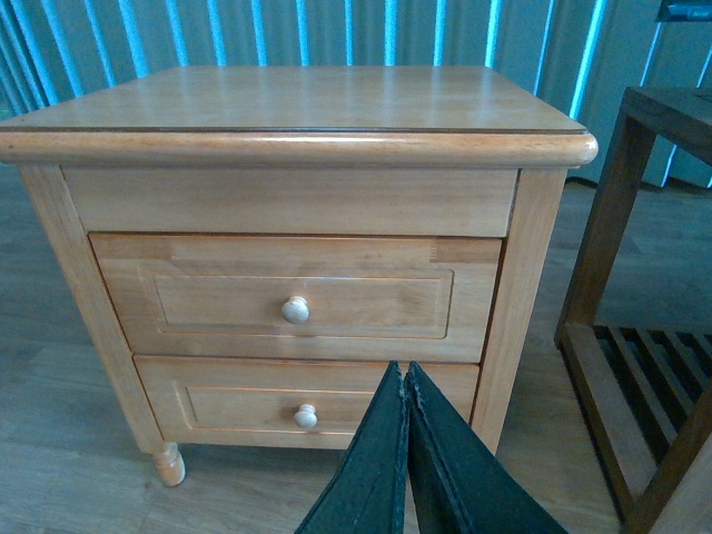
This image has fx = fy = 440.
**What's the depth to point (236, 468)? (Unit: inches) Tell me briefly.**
It's 24.9 inches away.

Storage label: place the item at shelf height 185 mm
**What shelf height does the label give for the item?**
The label gives a shelf height of 185 mm.

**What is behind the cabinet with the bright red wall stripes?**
The stripes are blue, on a teal backdrop.

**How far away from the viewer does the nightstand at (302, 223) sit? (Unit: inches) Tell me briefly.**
Close to 14.7 inches.

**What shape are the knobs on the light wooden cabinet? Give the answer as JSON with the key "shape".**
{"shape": "round"}

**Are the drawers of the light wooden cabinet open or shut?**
The drawers of the light wooden cabinet are shut.

